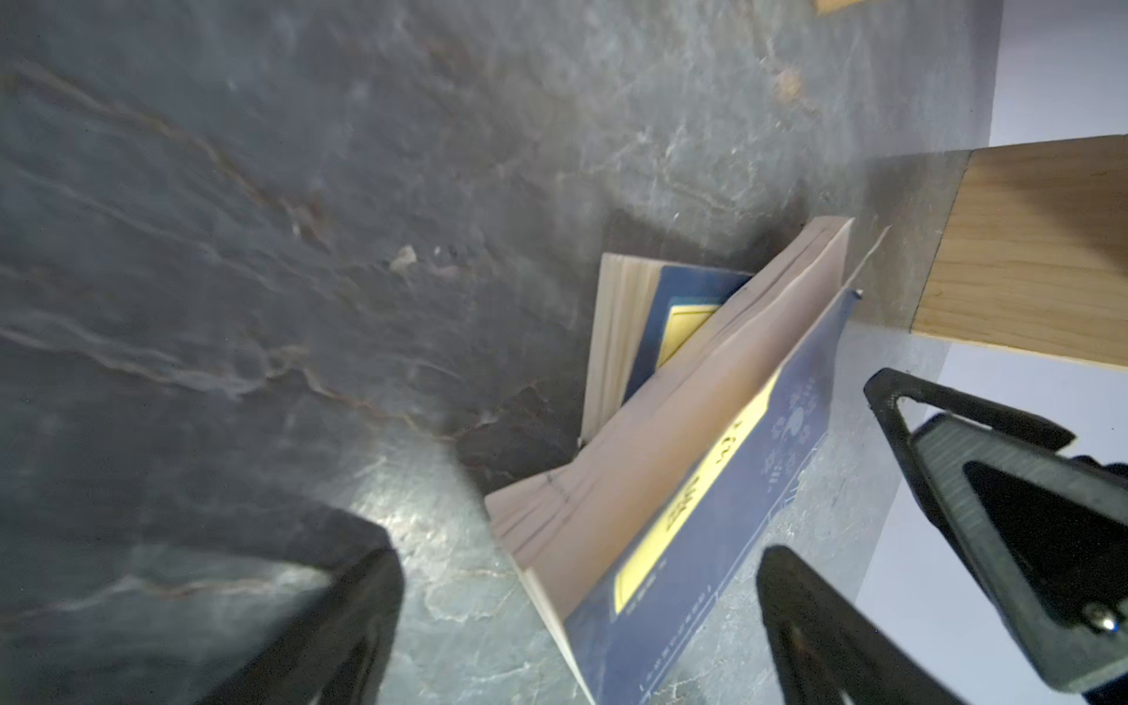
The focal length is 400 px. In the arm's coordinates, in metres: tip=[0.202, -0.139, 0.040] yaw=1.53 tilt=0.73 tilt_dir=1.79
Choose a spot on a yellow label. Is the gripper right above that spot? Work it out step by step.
Yellow label: at (628, 581)
Where the gripper would land: (498, 509)
Error right in the image ≈ 0.020 m
Error up in the image ≈ -0.013 m
Image right, in the arm's axes = (cos(yaw), sin(yaw)) = (cos(1.53), sin(1.53)) = (0.041, 0.999)
Image up, in the arm's axes = (-sin(yaw), cos(yaw)) = (-0.999, 0.041)
Move = error right · image right + error up · image up = 0.020 · (0.041, 0.999) + (-0.013) · (-0.999, 0.041) = (0.014, 0.019) m
Target = tip + move = (0.202, -0.139) + (0.014, 0.019) = (0.216, -0.120) m
Length of the move = √(0.014² + 0.019²) = 0.024 m
Lined up (within 0.02 m)? 0.024 ≥ 0.02, so no
